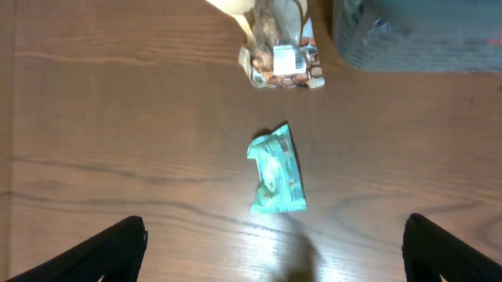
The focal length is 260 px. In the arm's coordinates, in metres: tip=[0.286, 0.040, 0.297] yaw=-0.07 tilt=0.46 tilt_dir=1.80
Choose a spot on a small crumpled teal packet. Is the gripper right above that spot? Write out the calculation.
Small crumpled teal packet: pixel (276, 168)
Spot straight below the gripper: (278, 162)
Gap right in the image ≈ -0.003 m
Gap up in the image ≈ -0.008 m
Image right, in the arm's axes = (cos(yaw), sin(yaw)) = (cos(-0.07), sin(-0.07)) = (0.998, -0.070)
Image up, in the arm's axes = (-sin(yaw), cos(yaw)) = (0.070, 0.998)
Move = gap right × image right + gap up × image up = -0.003 × (0.998, -0.070) + (-0.008) × (0.070, 0.998) = (-0.004, -0.008) m
Target = tip + move = (0.286, 0.040) + (-0.004, -0.008) = (0.282, 0.032) m
Length of the move = √((-0.004)² + (-0.008)²) = 0.009 m
Lined up (within 0.02 m)? 0.009 < 0.02, so yes
